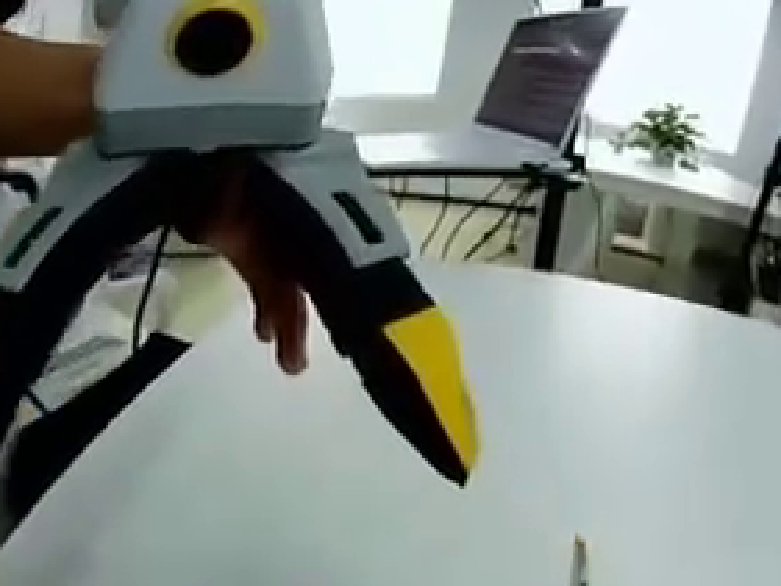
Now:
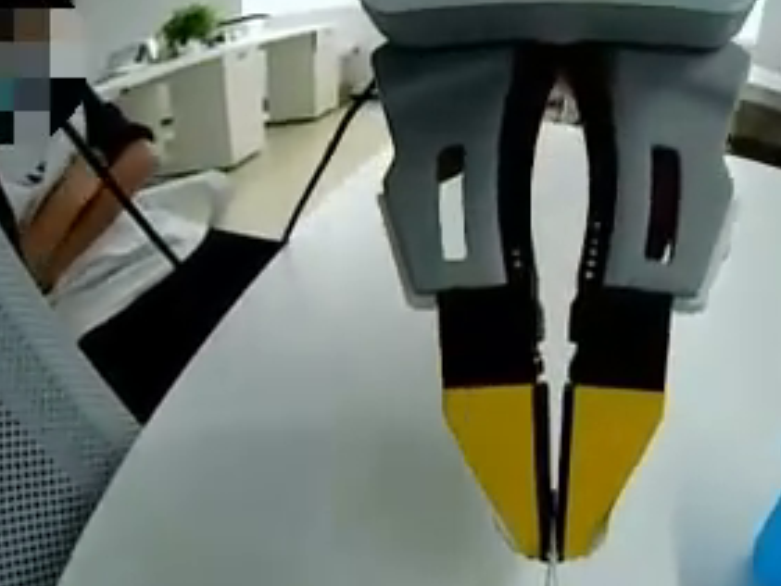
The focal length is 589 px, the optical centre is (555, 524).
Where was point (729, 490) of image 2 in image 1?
out of view
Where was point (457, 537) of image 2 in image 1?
out of view
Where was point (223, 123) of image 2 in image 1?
hidden
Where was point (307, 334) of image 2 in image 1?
[113, 496]
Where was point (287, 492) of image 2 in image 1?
out of view
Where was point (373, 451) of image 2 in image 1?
out of view
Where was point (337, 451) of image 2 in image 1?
out of view
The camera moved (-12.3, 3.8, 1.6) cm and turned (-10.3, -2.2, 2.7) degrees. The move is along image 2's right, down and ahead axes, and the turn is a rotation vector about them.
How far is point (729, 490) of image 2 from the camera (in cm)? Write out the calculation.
Match in image 1: out of view, so can't triangulate
Depth ~ 21.9 cm
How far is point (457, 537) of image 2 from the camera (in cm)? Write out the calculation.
Match in image 1: out of view, so can't triangulate
Depth ~ 18.9 cm
